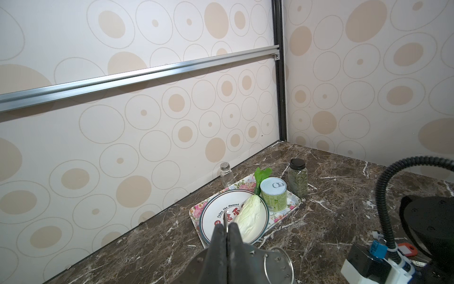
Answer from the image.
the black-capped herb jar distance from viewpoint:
46 centimetres
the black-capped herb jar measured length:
11 centimetres
